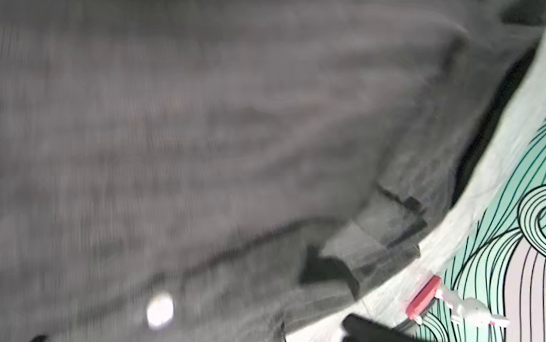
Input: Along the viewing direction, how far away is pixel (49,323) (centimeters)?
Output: 13.7 cm
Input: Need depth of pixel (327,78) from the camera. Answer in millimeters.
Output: 153 mm
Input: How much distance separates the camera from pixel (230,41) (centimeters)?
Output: 11.7 cm
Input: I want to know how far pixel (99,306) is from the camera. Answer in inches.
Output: 5.7 in
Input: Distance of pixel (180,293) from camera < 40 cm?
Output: Yes
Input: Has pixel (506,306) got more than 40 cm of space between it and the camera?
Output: Yes
